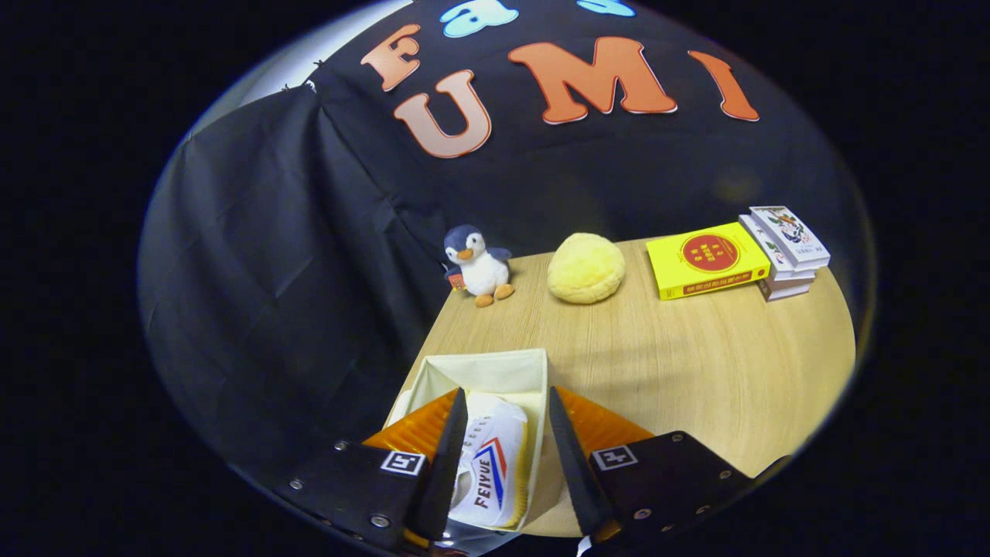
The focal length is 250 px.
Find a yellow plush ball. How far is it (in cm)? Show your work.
Pixel: (585, 268)
Endpoints: (547, 268), (625, 268)
Size in the image = 625 - 547 = 78 px
Real size ≈ 16.1 cm
Depth = focal length * real size / size in the image = 250 * 16.1 / 78 = 51.6 cm
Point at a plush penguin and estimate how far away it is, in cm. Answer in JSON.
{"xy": [477, 265], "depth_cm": 61.5}
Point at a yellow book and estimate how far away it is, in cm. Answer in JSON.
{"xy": [705, 259], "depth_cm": 40.9}
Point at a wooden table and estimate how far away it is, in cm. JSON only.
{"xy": [696, 363], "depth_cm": 32.0}
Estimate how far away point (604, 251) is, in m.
0.479
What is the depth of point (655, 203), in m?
0.585
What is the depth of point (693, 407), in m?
0.268
